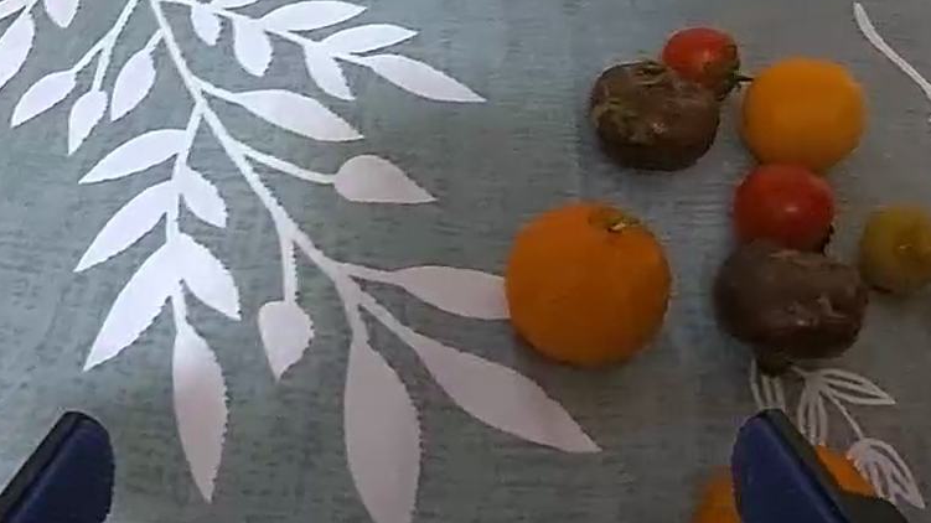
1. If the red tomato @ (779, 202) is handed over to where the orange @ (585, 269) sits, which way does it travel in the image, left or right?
left
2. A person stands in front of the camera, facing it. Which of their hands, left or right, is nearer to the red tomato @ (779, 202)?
left
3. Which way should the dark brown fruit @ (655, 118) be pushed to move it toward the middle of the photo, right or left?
left
